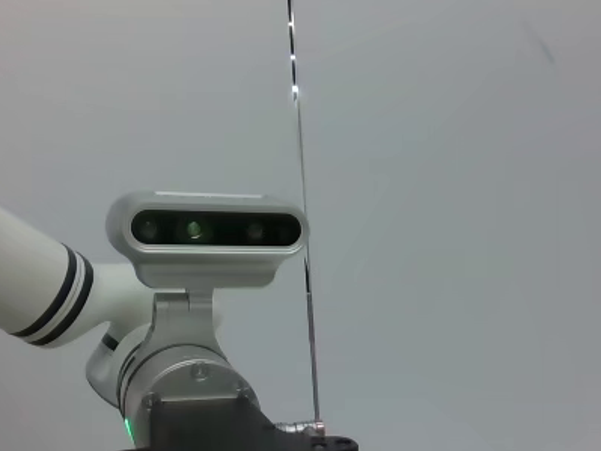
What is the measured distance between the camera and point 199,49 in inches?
33.77

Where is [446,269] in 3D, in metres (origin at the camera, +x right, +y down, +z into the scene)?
(0.140, 0.042, 0.869)

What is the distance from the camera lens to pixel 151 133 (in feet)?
2.800

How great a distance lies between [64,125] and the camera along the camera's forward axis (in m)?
0.848

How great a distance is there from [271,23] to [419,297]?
0.294 meters

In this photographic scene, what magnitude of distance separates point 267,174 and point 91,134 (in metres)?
0.165

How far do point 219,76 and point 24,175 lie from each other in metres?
0.199

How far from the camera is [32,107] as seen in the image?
846mm

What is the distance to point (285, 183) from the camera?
862mm

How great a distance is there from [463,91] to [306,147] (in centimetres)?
15.9

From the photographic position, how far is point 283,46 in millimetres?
863

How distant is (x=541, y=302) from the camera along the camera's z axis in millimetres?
871

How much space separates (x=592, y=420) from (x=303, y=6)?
0.482 m

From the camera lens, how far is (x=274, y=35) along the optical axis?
0.862m

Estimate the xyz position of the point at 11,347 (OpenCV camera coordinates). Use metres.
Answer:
(-0.262, 0.111, 0.837)

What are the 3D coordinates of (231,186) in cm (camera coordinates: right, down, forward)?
(-6.5, -3.7, 85.8)

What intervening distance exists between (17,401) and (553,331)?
1.658 ft

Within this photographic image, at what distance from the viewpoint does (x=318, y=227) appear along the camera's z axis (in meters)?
0.863
